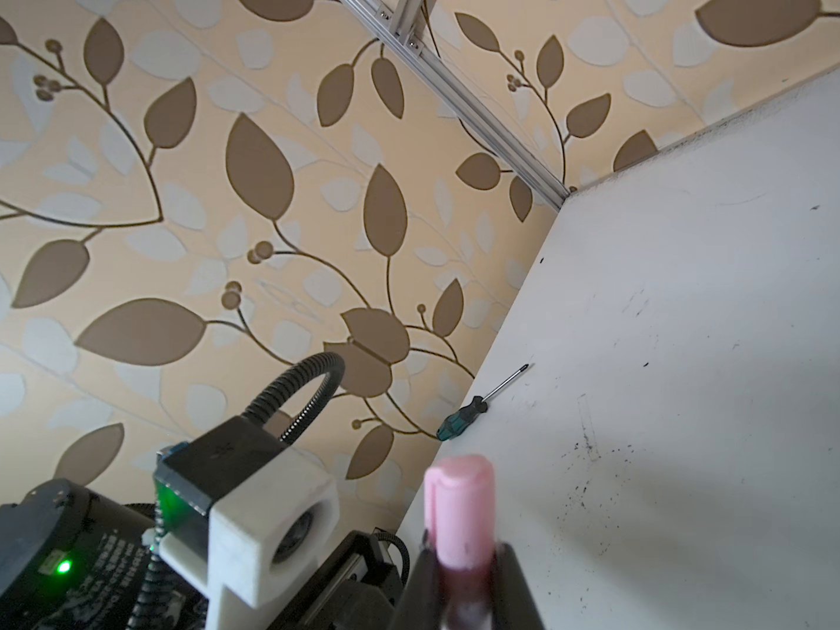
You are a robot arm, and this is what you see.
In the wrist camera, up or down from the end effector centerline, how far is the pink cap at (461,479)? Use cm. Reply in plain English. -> In tool coordinates, the vertical delta from the gripper's pointing axis to the pink cap at (461,479) is 2.7 centimetres up.
